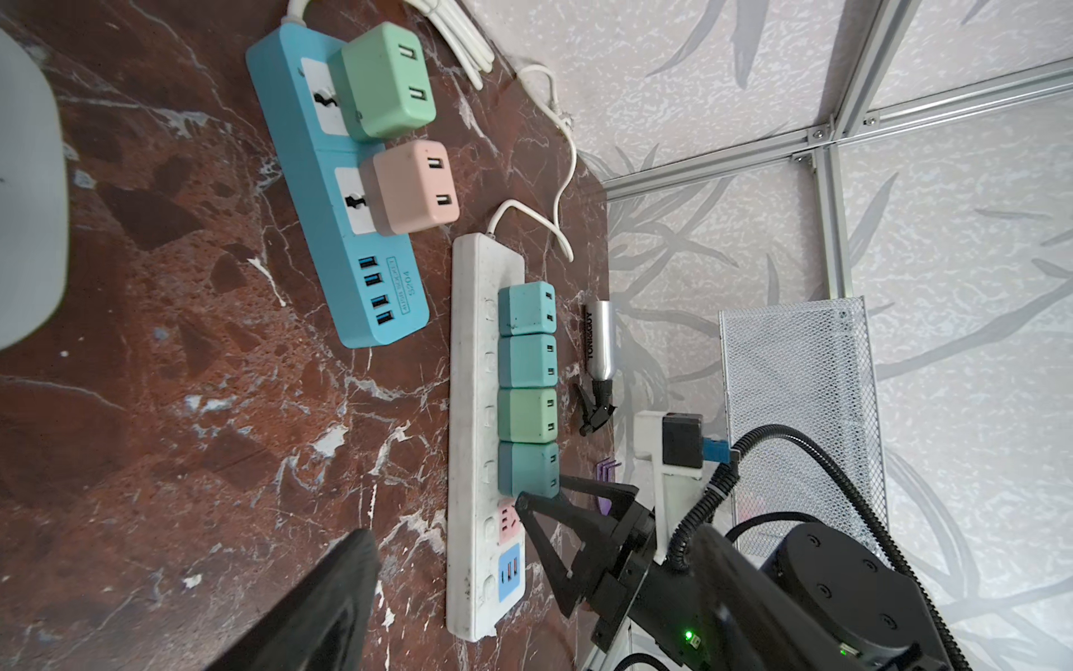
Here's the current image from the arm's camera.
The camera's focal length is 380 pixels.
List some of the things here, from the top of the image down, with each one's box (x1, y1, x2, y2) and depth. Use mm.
- white cable: [405, 0, 495, 90], 334 mm
- green charger: [328, 22, 436, 142], 190 mm
- blue power strip: [246, 23, 429, 348], 224 mm
- pink charger: [359, 140, 460, 236], 203 mm
- white power strip: [447, 233, 525, 641], 299 mm
- white metal mesh panel: [720, 297, 887, 557], 566 mm
- silver bottle: [584, 299, 615, 382], 584 mm
- green charger: [498, 388, 557, 443], 313 mm

